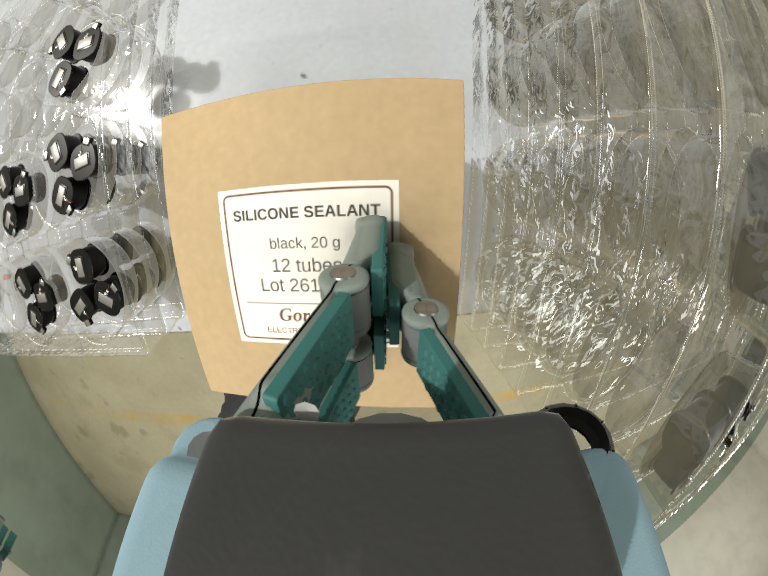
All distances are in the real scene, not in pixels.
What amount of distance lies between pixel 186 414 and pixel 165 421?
170 millimetres

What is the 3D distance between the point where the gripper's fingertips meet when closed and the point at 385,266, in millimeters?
18

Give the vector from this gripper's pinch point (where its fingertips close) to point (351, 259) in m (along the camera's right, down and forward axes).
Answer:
(-0.011, -0.005, -0.033)

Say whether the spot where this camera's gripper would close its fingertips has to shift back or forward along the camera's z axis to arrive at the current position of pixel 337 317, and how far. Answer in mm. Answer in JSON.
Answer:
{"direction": "back", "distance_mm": 56}

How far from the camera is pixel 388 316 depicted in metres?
0.105

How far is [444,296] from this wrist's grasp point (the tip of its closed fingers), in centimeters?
3.8

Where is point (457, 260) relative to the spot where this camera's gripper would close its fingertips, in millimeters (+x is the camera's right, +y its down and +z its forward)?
(35, -9, 16)

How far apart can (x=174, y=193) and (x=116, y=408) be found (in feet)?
6.042

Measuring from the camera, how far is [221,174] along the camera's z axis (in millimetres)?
138

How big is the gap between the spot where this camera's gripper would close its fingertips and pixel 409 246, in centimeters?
1.7

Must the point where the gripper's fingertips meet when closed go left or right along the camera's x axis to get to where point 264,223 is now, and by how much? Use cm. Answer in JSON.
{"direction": "left", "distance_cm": 6.0}

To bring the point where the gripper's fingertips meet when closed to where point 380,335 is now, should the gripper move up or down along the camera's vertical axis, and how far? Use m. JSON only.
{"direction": "down", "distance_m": 0.021}

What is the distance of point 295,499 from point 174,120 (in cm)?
18.6

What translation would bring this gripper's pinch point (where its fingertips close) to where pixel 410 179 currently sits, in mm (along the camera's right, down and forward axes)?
(11, -44, 3)

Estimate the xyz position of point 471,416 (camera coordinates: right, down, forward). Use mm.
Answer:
(20, 29, 65)

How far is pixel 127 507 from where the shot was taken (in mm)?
1518

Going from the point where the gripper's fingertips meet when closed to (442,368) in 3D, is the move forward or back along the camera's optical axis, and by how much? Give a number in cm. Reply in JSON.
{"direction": "back", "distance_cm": 5.5}

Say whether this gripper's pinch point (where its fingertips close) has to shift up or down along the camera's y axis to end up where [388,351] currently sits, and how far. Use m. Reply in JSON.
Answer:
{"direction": "down", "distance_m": 0.039}

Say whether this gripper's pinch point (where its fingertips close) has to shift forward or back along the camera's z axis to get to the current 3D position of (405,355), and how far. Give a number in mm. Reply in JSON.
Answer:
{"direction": "back", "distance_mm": 30}

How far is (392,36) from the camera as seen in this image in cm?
24.8
